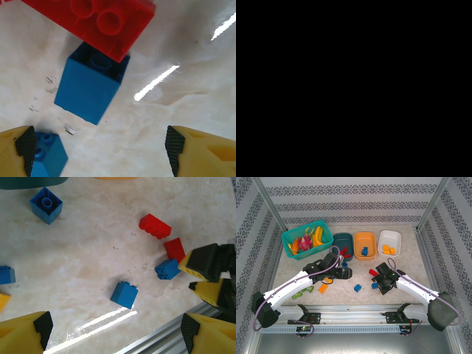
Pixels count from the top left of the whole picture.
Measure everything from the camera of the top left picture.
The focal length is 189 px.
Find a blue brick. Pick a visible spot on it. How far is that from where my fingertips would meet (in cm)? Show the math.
Where the fingertips would meet: at (101, 135), depth ≈ 9.3 cm
Blue brick: at (90, 83), depth ≈ 10.3 cm
Ahead = object depth - fingertip depth = 10.3 - 9.3 = 1.0 cm
Right of the fingertips ≈ -0.6 cm
Down from the fingertips ≈ -2.5 cm
Straight-line distance = √(ahead² + right² + down²) = √(1.0² + (-0.6)² + (-2.5)²) = 2.8 cm
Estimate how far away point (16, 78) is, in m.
0.17
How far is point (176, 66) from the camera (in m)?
0.12
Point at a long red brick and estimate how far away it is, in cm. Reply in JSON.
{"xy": [88, 9], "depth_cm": 9.6}
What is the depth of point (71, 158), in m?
0.20
